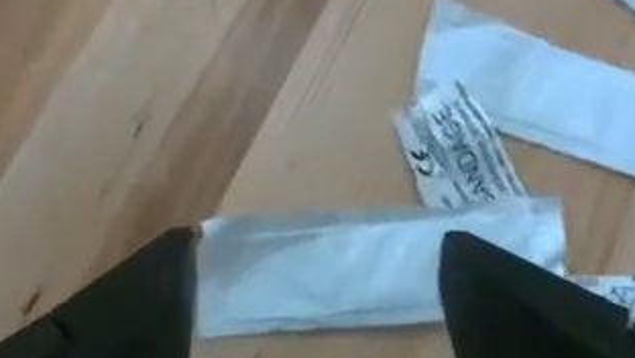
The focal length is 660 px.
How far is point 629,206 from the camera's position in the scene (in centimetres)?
18.4

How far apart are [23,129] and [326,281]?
7.5 centimetres

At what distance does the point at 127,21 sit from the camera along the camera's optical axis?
0.476 feet

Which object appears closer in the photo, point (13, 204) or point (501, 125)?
point (13, 204)

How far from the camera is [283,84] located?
15.6cm

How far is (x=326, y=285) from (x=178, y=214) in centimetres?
3.7

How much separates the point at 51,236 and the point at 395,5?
0.10 meters

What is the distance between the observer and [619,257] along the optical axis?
0.594 ft

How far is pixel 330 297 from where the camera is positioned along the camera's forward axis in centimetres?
15.2

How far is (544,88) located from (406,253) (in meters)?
0.06

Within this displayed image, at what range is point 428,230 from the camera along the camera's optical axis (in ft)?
0.52

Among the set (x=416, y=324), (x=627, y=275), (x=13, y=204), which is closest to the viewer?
(x=13, y=204)

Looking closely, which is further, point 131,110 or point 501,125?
point 501,125

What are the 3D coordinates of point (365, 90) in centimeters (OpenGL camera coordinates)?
(1.1, 2.2, -16.2)

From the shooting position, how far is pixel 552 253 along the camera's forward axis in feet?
0.55

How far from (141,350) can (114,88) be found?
0.274 feet

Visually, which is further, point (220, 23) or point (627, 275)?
point (627, 275)

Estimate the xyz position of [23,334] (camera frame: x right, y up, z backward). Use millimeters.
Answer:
(-31, -16, -67)

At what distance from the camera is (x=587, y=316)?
7.8 cm

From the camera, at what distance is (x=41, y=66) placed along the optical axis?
0.14 meters

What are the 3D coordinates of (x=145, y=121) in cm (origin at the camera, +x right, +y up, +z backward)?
(-3.9, 1.3, -14.4)

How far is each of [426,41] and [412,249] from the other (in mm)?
52

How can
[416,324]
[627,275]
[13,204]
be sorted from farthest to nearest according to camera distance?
[627,275], [416,324], [13,204]
